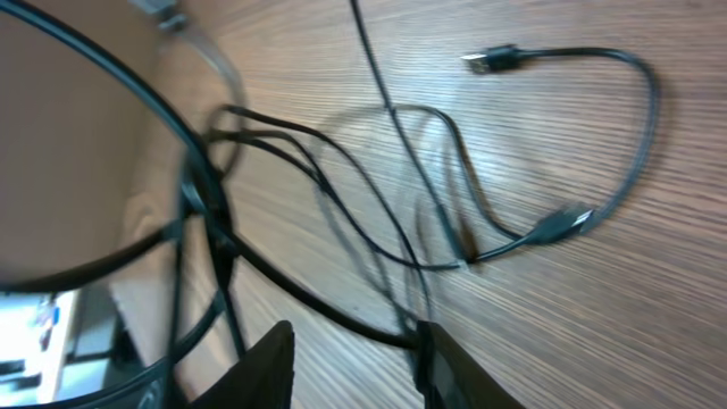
the small plug at pixel (561, 225) grasp width = 1.4 centimeters
range to the small plug at pixel (561, 225) = 18.2 centimeters
